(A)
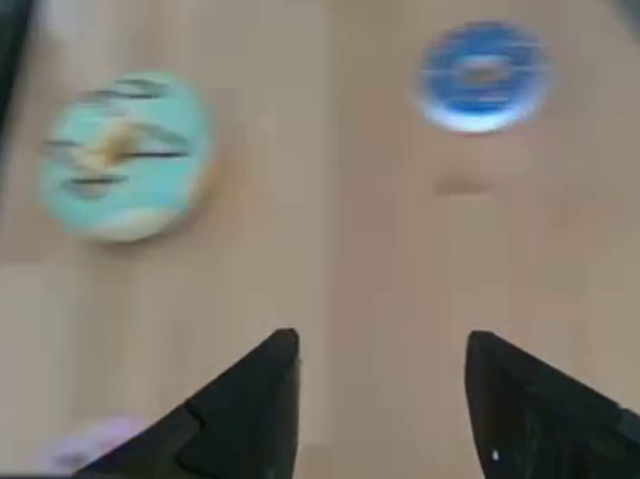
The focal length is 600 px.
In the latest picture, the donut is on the left.
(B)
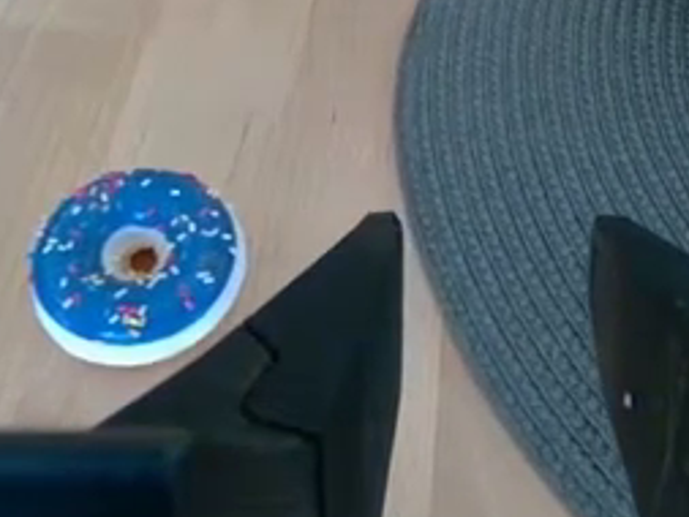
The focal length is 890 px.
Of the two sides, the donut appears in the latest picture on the left.
